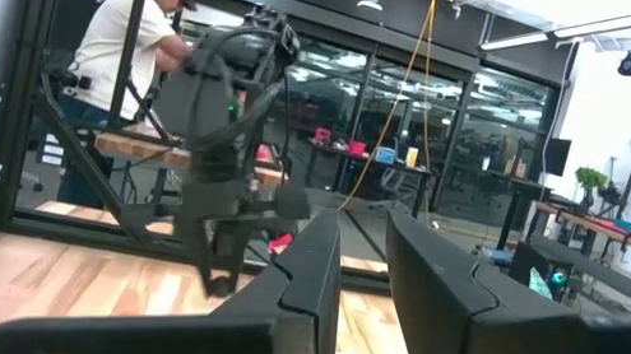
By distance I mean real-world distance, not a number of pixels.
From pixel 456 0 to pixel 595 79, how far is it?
1.761 meters

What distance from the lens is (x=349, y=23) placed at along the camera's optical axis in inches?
179.20

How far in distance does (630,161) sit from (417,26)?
254.4cm

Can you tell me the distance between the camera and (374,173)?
466.6cm

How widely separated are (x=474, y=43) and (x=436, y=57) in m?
0.484

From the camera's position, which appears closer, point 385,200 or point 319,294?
point 319,294

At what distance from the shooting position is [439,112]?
186.37 inches

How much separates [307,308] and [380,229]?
4.331 metres

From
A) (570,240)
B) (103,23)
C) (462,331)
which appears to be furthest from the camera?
(570,240)

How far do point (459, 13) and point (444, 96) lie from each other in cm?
96.0

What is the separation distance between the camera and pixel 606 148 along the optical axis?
157.43 inches

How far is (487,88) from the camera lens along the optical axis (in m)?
4.703

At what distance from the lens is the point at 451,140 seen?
4775 mm

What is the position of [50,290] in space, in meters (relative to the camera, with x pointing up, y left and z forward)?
(-0.147, 0.342, 0.556)

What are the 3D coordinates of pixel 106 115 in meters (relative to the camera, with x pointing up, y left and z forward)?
(0.284, 0.954, 1.922)

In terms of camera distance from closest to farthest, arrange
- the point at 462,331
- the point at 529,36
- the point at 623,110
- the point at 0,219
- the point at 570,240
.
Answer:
1. the point at 462,331
2. the point at 0,219
3. the point at 570,240
4. the point at 623,110
5. the point at 529,36

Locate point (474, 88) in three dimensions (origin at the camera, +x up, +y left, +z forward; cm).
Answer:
(102.9, -185.2, 469.9)

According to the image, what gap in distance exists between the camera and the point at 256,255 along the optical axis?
2.535 ft

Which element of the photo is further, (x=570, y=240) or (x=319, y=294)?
(x=570, y=240)

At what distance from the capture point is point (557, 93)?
15.600 ft

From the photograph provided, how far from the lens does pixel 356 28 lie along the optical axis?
456.4cm

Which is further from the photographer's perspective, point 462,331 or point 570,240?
point 570,240

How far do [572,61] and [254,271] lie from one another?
17.112 feet
